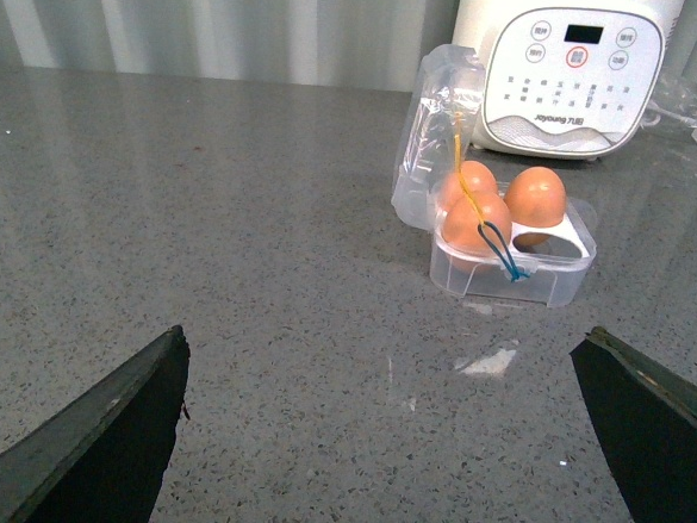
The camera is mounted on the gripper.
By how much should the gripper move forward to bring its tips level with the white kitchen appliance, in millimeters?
~388 mm
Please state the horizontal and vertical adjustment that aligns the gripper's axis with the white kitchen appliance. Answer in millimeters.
199 mm right / 25 mm up
